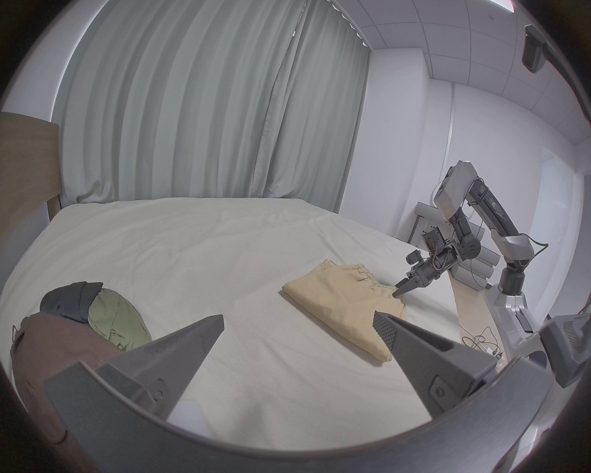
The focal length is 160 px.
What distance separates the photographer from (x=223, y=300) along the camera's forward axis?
0.948 ft

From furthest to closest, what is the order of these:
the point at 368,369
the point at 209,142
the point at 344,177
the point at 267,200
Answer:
the point at 344,177
the point at 267,200
the point at 209,142
the point at 368,369

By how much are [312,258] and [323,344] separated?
0.30 metres

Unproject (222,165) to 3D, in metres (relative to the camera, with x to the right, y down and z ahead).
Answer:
(-0.530, -0.520, 1.037)

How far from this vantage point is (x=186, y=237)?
0.47 m

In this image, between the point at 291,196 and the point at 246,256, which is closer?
the point at 246,256

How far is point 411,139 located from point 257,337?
261.5cm

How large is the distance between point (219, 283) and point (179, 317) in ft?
0.39

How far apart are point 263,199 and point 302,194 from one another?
563 millimetres

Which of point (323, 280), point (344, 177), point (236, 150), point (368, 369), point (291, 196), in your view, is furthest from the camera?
point (344, 177)

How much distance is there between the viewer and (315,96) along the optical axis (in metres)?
1.23

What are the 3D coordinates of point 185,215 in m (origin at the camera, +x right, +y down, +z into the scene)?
(-0.502, -0.097, 0.640)

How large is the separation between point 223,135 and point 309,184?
103.4 centimetres

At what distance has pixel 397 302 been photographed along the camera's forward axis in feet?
1.04

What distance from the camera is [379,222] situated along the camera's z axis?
2.10 m

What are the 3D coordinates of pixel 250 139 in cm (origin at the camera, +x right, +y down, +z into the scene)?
(-35.3, -77.6, 112.1)

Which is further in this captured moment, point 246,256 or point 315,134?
point 315,134

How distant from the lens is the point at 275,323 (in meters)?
0.27

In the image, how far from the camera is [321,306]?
0.966 ft

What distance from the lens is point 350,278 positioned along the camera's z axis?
1.288ft

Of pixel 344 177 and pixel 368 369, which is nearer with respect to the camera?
pixel 368 369

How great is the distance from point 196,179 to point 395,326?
4.051 feet

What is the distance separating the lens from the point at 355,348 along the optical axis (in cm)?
24.6
